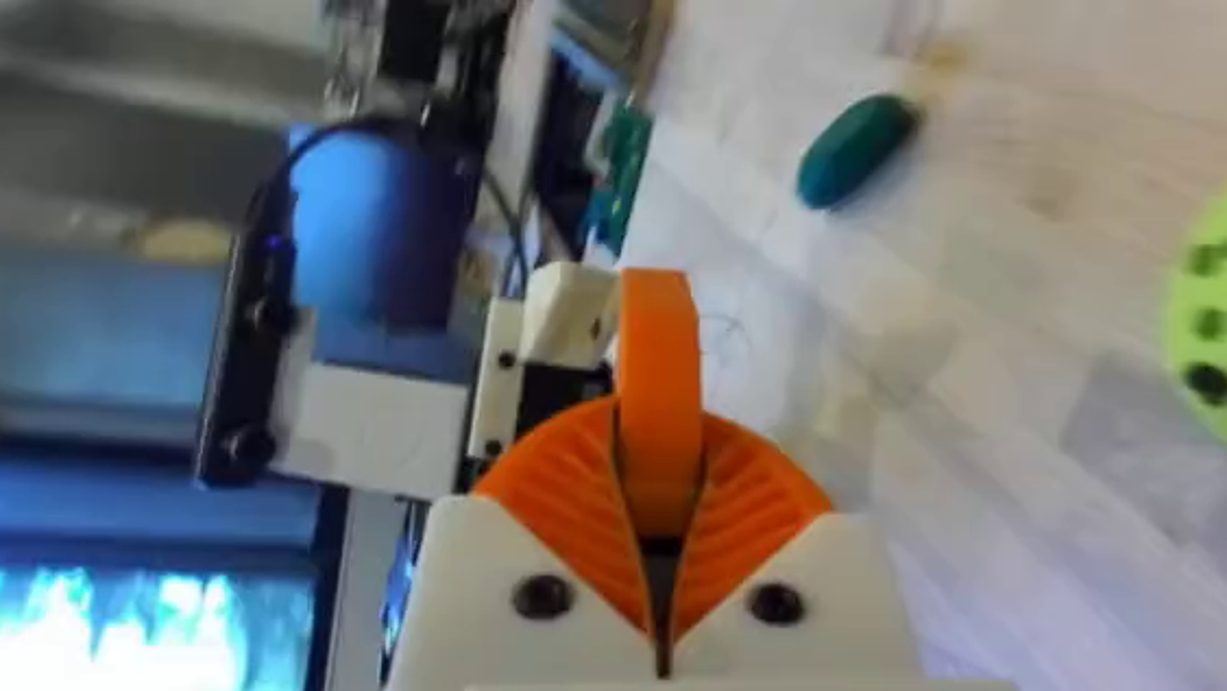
Prompt: Figure out the length of the teal vegetable.
Response: 8.3 centimeters

Prompt: How much jaw opening does the teal vegetable require?
Response: 3.7 centimeters

Prompt: camera to the teal vegetable distance pls
Response: 41.7 centimeters

